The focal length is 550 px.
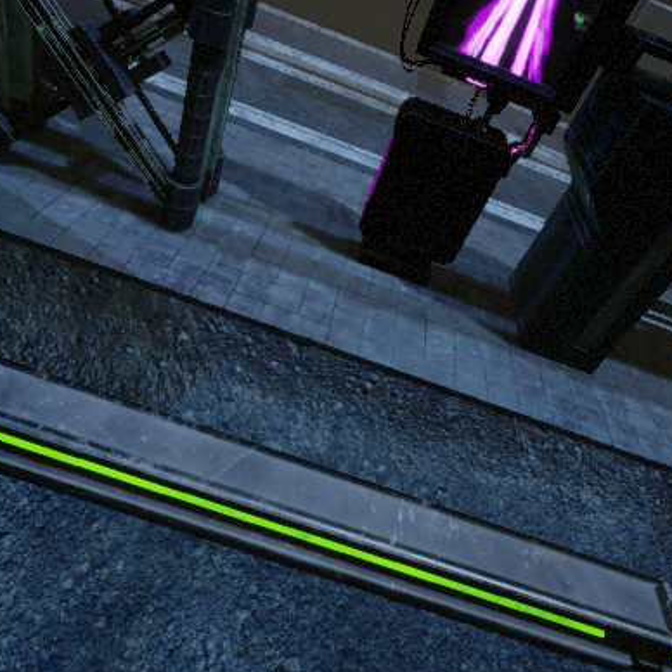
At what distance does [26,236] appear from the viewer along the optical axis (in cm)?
622

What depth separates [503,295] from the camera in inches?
341

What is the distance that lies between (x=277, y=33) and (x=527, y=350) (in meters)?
12.4

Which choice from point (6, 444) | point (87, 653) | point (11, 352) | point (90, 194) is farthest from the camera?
point (90, 194)

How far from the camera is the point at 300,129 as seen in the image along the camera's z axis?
35.7ft

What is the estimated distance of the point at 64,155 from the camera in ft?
25.0

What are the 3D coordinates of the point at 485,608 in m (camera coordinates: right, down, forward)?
(1.52, 2.75, 5.80)

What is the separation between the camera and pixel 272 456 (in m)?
5.63

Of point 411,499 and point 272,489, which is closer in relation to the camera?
point 272,489

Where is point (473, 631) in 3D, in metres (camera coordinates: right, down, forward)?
(1.40, 2.98, 5.81)

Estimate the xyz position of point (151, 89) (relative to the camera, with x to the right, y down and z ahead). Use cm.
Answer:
(-343, -460, 1003)

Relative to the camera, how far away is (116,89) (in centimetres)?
608

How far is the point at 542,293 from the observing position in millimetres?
7612

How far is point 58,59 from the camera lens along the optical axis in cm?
596

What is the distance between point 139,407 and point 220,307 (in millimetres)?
1496

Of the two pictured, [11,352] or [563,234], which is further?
[563,234]

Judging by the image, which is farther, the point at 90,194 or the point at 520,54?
the point at 90,194

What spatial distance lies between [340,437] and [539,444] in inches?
96.9

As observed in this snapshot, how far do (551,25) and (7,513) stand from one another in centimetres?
741

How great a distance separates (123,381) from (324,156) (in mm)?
6000

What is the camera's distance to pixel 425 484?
6.65 m

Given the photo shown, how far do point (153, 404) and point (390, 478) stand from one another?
2.85 metres

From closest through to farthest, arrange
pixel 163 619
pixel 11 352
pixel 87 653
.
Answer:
1. pixel 87 653
2. pixel 163 619
3. pixel 11 352
